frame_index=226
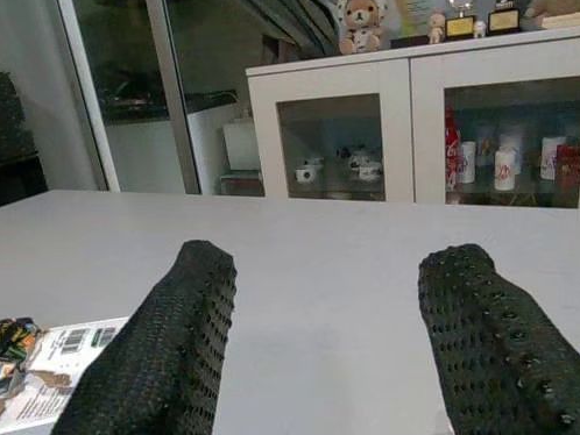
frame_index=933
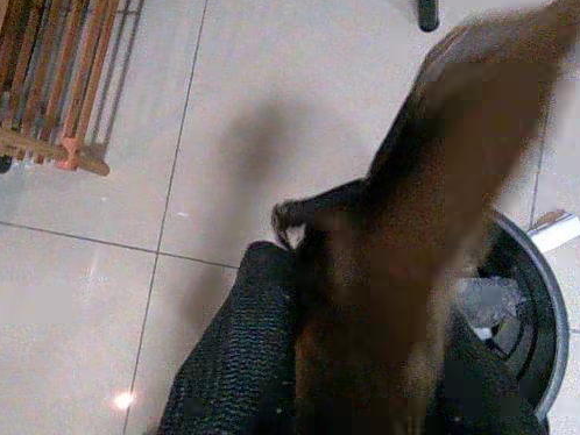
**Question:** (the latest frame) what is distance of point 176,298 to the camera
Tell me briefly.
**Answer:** Measured from the camera, point 176,298 is 0.778 meters away.

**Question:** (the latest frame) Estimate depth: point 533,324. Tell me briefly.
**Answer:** The photo places point 533,324 at a depth of 0.470 meters.

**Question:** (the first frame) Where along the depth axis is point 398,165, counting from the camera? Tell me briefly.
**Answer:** The photo places point 398,165 at a depth of 0.985 meters.

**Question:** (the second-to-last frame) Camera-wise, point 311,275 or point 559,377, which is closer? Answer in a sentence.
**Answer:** Between point 311,275 and point 559,377, the one more in the foreground is point 559,377.

